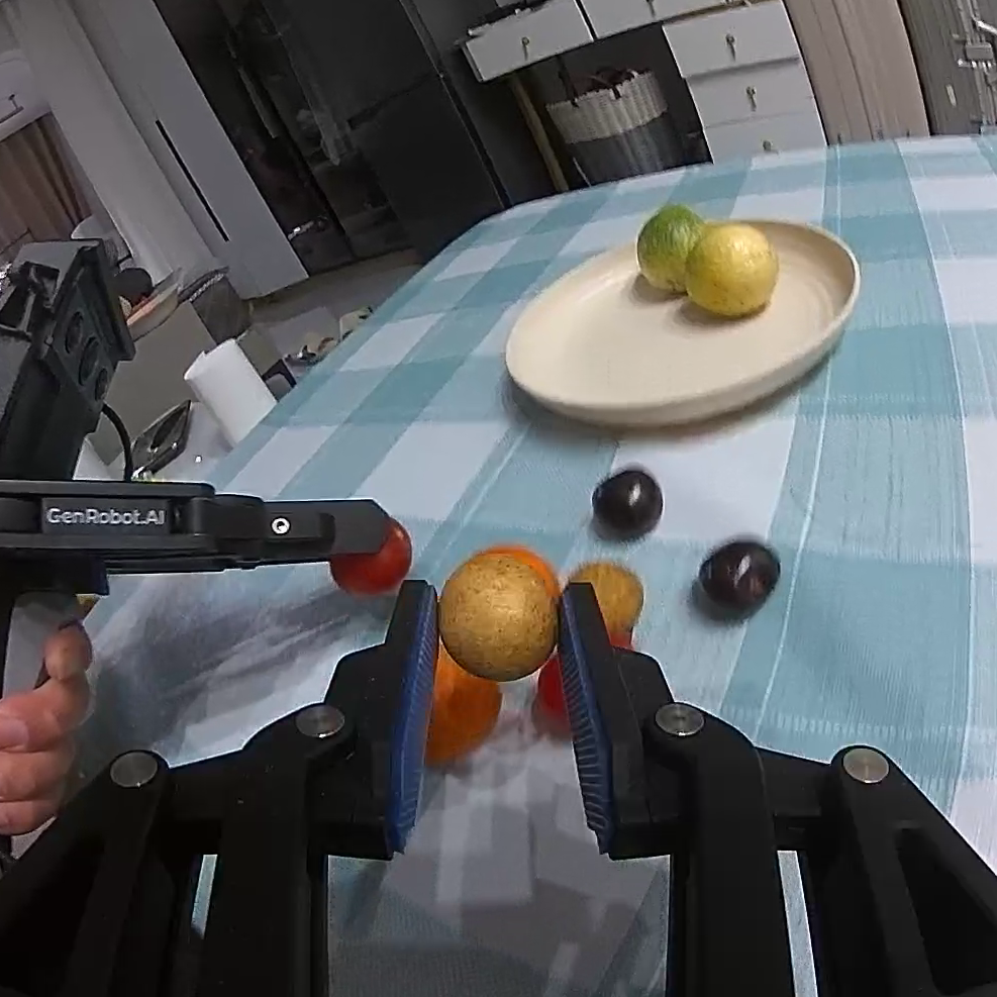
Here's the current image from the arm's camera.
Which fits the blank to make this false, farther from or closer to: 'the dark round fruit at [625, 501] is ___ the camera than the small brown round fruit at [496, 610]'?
closer to
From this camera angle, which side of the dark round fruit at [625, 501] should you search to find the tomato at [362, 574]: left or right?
left
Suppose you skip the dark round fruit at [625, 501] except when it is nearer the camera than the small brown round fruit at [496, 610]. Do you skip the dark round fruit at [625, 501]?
yes
